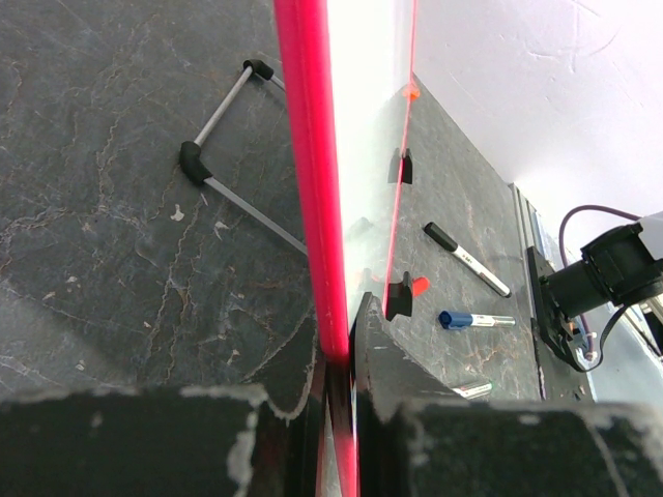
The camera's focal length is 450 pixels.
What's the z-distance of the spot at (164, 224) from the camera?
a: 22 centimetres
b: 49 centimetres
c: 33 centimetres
a

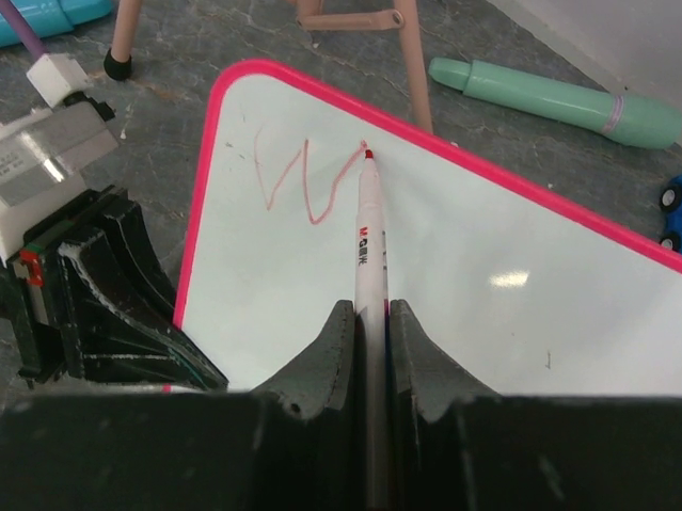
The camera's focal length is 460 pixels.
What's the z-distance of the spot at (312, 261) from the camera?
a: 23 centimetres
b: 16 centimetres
a

